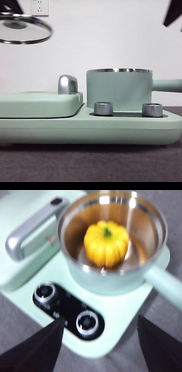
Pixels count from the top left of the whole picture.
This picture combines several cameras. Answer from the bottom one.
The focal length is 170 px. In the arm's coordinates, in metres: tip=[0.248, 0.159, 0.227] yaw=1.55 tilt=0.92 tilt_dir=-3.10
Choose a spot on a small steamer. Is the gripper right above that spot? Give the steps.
Small steamer: pixel (104, 280)
Where the gripper would land: (107, 353)
Gap right in the image ≈ -0.001 m
Gap up in the image ≈ 0.081 m
Image right, in the arm's axes = (cos(yaw), sin(yaw)) = (cos(1.55), sin(1.55)) = (0.021, 1.000)
Image up, in the arm's axes = (-sin(yaw), cos(yaw)) = (-1.000, 0.021)
Move = gap right · image right + gap up · image up = -0.001 · (0.021, 1.000) + 0.081 · (-1.000, 0.021) = (-0.081, 0.001) m
Target = tip + move = (0.248, 0.159) + (-0.081, 0.001) = (0.167, 0.160) m
Length of the move = √((-0.081)² + 0.001²) = 0.081 m
Lined up (within 0.02 m)? 0.081 ≥ 0.02, so no
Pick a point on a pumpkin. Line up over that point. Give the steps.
Pumpkin: pixel (105, 243)
Where the gripper would land: (107, 353)
Gap right in the image ≈ 0.003 m
Gap up in the image ≈ 0.149 m
Image right, in the arm's axes = (cos(yaw), sin(yaw)) = (cos(1.55), sin(1.55)) = (0.021, 1.000)
Image up, in the arm's axes = (-sin(yaw), cos(yaw)) = (-1.000, 0.021)
Move = gap right · image right + gap up · image up = 0.003 · (0.021, 1.000) + 0.149 · (-1.000, 0.021) = (-0.149, 0.006) m
Target = tip + move = (0.248, 0.159) + (-0.149, 0.006) = (0.099, 0.165) m
Length of the move = √((-0.149)² + 0.006²) = 0.149 m
Lined up to begin with (within 0.02 m)? 0.149 ≥ 0.02, so no
